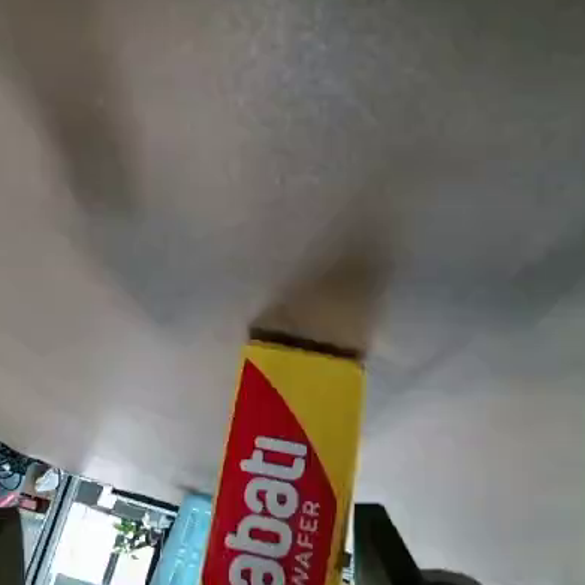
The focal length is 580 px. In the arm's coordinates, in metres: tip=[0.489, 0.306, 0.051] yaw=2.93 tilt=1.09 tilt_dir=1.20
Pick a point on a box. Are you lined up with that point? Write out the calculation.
Box: at (283, 545)
Going straight down, the gripper lands at: (244, 336)
Gap right in the image ~ 0.024 m
Gap up in the image ~ 0.011 m (measured in the arm's xy plane; from this camera angle, the point appears below the landing spot)
Image right, in the arm's axes = (cos(yaw), sin(yaw)) = (cos(2.93), sin(2.93)) = (-0.978, 0.210)
Image up, in the arm's axes = (-sin(yaw), cos(yaw)) = (-0.210, -0.978)
Move = gap right * image right + gap up * image up = 0.024 * (-0.978, 0.210) + 0.011 * (-0.210, -0.978) = (-0.026, -0.006) m
New position = tip + move = (0.489, 0.306) + (-0.026, -0.006) = (0.463, 0.300) m
Length of the move = sqrt((-0.026)**2 + (-0.006)**2) = 0.027 m
Lined up (within 0.02 m)? 0.027 >= 0.02, so no
